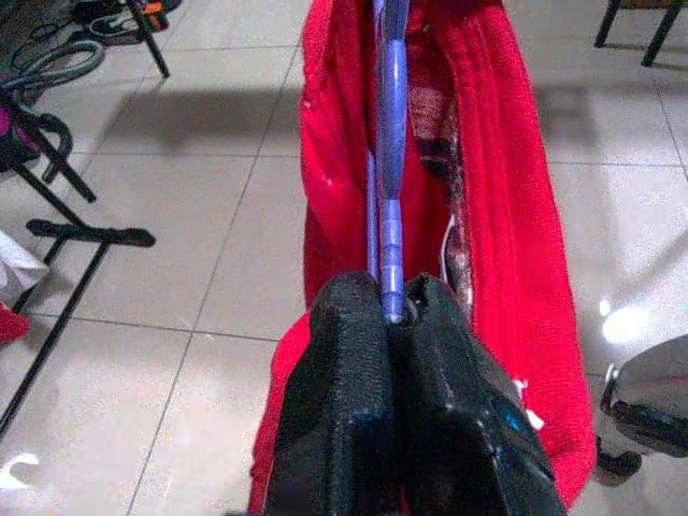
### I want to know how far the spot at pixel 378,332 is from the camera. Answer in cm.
7.0 centimeters.

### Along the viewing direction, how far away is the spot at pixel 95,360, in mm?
Depth: 956 millimeters.

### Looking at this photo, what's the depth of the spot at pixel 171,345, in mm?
Depth: 951 millimeters.

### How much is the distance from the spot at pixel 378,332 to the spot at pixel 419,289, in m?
I'd say 0.018 meters.

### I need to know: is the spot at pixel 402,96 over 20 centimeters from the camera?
No.

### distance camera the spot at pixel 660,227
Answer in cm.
94.3 centimeters.

